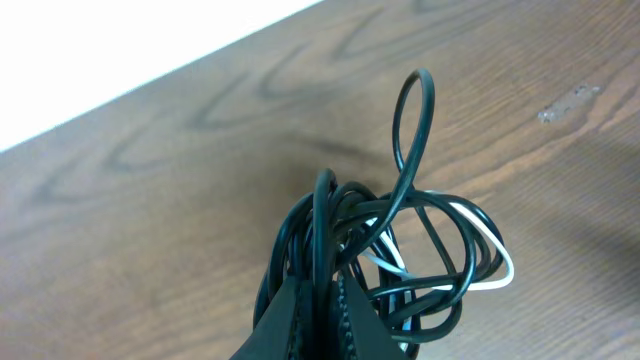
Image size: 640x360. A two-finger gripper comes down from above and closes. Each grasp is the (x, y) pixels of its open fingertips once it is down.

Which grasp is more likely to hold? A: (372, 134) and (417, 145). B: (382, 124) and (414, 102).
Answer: A

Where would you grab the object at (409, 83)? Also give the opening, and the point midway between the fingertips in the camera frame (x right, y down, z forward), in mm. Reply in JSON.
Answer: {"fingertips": [[383, 115], [409, 121]], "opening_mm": 30, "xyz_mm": [85, -71, 371]}

